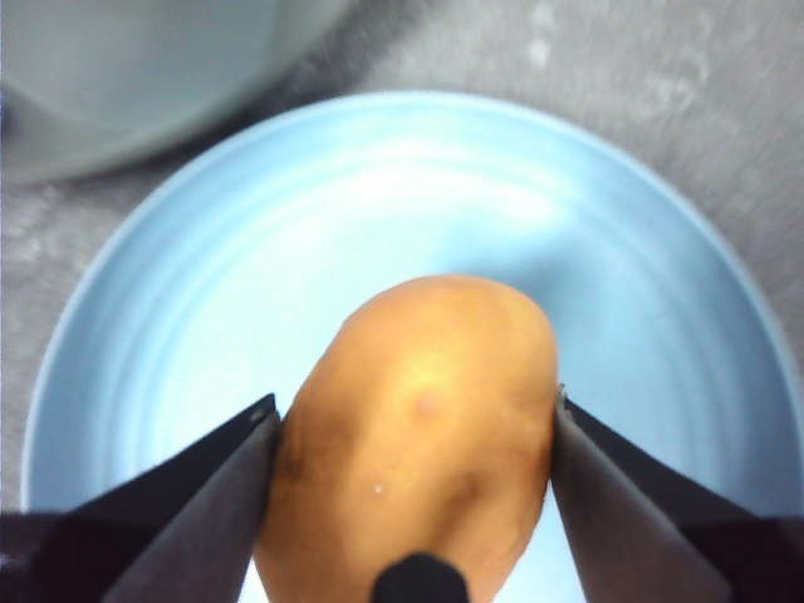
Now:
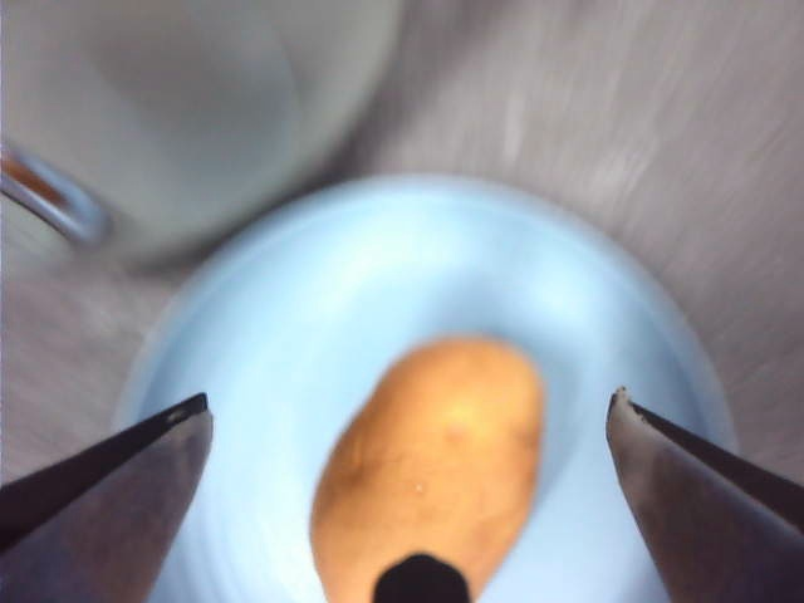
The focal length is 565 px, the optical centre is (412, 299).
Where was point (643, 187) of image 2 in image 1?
[699, 111]
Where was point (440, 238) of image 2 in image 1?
[448, 163]
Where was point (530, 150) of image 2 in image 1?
[563, 58]
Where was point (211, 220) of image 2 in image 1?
[155, 125]
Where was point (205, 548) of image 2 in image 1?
on the gripper
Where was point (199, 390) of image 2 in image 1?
[144, 342]
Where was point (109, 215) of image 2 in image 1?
[9, 107]
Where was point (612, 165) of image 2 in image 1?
[662, 82]
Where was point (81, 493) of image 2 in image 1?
on the gripper
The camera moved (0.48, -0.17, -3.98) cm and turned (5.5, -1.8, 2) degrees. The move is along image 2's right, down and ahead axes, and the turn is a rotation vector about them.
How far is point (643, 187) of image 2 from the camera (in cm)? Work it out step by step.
Same point in image 1: (699, 111)
Lens distortion: small
Without the rotation = (699, 111) rotated by (-5.5, 1.8, -2) degrees = (708, 157)
Parallax in x = 708 − 643 = 65 px
Pixels from centre = 708 − 412 = 296 px
Depth = (focal length × move right − pixels from centre × move ahead) / parallax = (565 × 0.48 − 296 × (-3.98)) / 65 = (271.2 − (-1178.08)) / 65 = 1449.28 / 65 = 22.3 cm
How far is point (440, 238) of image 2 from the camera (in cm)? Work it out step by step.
Same point in image 1: (448, 163)
Lens distortion: small
Without the rotation = (448, 163) rotated by (-5.5, 1.8, -2) degrees = (461, 218)
Parallax in x = 461 − 440 = 21 px
Pixels from centre = 461 − 412 = 49 px
Depth = (focal length × move right − pixels from centre × move ahead) / parallax = (565 × 0.48 − 49 × (-3.98)) / 21 = (271.2 − (-195.02)) / 21 = 466.22 / 21 = 22.2 cm
